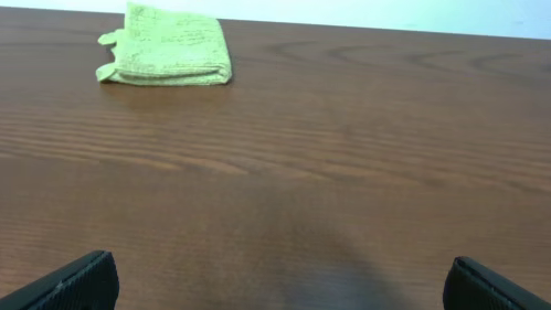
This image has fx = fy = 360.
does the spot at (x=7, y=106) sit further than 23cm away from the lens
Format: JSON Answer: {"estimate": true}
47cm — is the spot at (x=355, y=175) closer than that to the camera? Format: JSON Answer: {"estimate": true}
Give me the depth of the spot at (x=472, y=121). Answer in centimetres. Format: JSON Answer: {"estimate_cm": 39.9}
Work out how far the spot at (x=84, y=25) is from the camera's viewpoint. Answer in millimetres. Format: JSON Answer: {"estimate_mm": 550}
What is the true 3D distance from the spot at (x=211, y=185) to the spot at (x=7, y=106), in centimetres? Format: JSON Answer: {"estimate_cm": 25.9}
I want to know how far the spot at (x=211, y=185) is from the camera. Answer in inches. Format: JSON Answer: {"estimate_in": 12.4}
